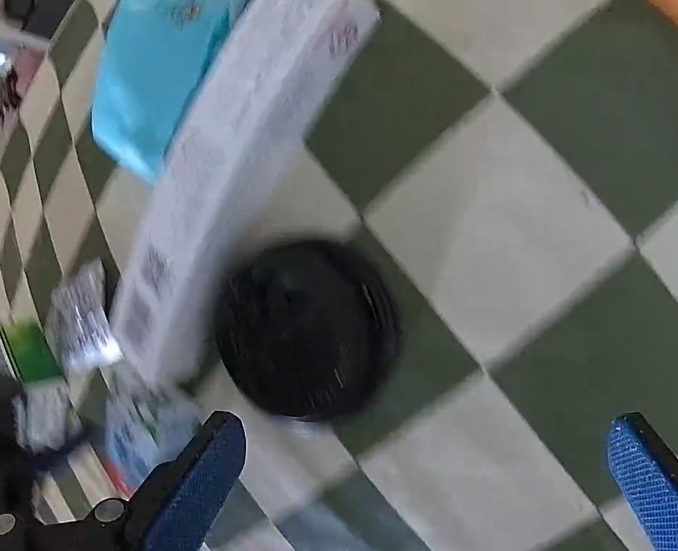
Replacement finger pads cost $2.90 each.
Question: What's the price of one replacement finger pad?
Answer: One replacement finger pad costs $2.90.

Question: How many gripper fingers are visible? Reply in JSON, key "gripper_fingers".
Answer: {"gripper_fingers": 2}

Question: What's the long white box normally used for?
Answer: It's normally used for packaging and storing an item.

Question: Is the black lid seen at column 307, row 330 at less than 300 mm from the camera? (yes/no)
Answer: yes

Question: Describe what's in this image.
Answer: A blurry wrist-camera view of a green and off-white checkered surface with a round black object, a long white box, a bright blue item and some small packets, with two blue-padded gripper fingers at the bottom.

